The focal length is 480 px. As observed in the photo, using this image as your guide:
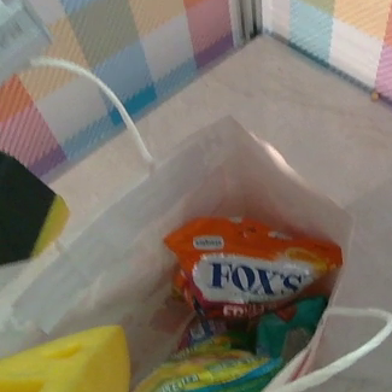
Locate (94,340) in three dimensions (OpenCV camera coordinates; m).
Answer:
(-0.017, 0.025, 0.087)

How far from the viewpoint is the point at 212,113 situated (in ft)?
2.260

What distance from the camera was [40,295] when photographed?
297 mm

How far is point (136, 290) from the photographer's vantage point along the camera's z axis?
0.386 meters

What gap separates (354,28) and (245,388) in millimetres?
537

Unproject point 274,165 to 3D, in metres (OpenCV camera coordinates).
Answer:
(0.053, -0.020, 0.316)

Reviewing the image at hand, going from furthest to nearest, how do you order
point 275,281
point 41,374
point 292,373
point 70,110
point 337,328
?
1. point 70,110
2. point 337,328
3. point 275,281
4. point 292,373
5. point 41,374

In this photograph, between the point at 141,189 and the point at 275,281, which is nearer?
the point at 141,189

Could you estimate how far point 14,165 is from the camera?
229mm

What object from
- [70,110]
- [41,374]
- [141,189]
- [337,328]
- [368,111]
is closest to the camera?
[41,374]

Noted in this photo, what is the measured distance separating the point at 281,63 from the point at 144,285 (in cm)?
47.2

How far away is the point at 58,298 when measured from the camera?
307 millimetres

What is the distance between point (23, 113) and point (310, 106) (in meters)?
0.391

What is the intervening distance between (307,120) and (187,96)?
0.614ft

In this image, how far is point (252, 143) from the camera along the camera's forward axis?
1.052 feet

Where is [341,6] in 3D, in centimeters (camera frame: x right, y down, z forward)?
(20.3, -26.5, 63.0)

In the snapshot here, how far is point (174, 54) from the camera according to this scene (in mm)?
759

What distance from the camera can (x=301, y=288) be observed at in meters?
0.351

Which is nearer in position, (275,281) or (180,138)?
(275,281)

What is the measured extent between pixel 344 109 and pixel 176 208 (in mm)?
400

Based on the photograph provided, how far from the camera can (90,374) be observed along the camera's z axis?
80 millimetres

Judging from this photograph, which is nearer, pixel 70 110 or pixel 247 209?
pixel 247 209

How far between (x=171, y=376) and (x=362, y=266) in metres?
0.312
